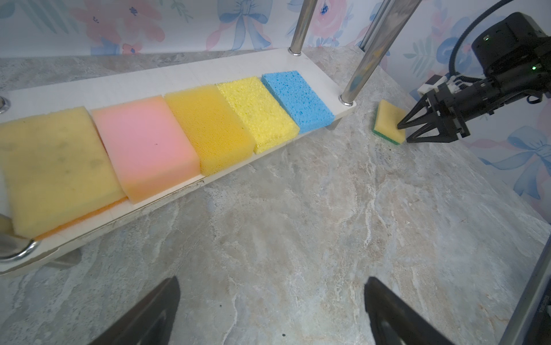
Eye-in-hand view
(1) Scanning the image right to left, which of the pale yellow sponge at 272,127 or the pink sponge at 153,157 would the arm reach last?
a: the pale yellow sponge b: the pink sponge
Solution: b
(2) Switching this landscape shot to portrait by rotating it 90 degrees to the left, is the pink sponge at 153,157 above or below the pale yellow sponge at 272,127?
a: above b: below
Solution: b
